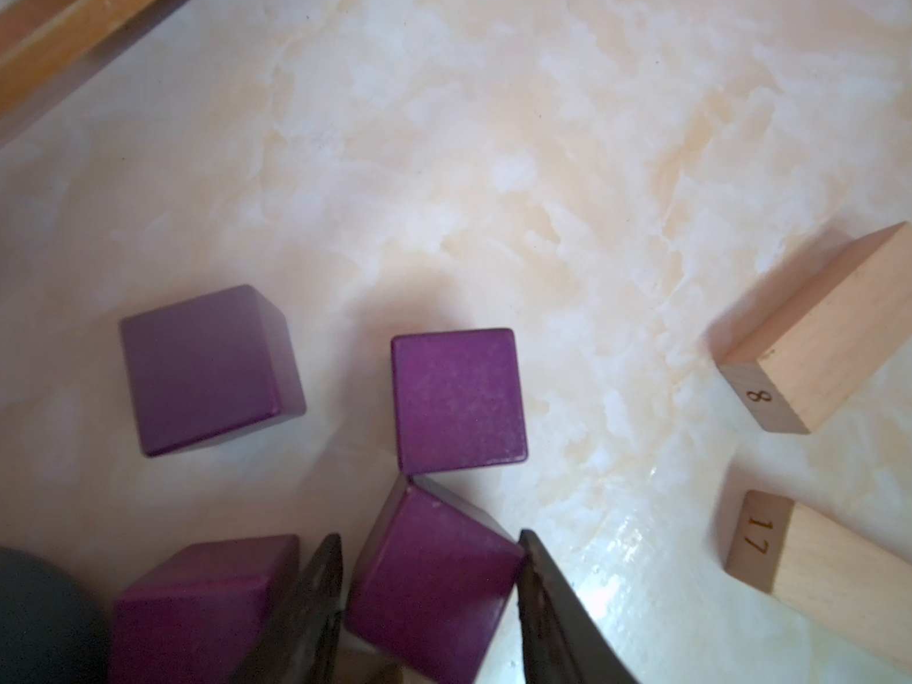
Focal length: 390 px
> how far is the purple brick @ 213,379 in front of gripper along the direction its pointing
0.8 cm
> Left or right: which way must the jaws travel to line up with the purple brick @ 213,379?
A: left
B: right
A
> how far up or down should you move the gripper, in its own frame, to line up on the purple brick @ 213,379?
A: 4.1 cm up
B: 4.1 cm down
A
